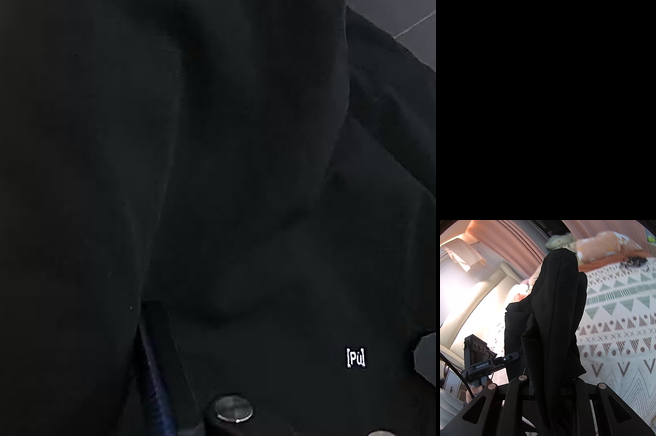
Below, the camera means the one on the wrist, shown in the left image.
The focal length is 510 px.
Pixel x=49, y=360 has a depth from the camera of 8.4 cm.
Depth-wise, of pixel x=107, y=359 and pixel x=240, y=360, the nearer is pixel x=107, y=359.
Measured from the camera, pixel x=99, y=164 is 9.4 cm away.
The camera is separated from pixel x=117, y=304 by 9.5 cm.
The range offset of pixel x=285, y=343 beyond pixel x=79, y=123 is 8.1 cm.
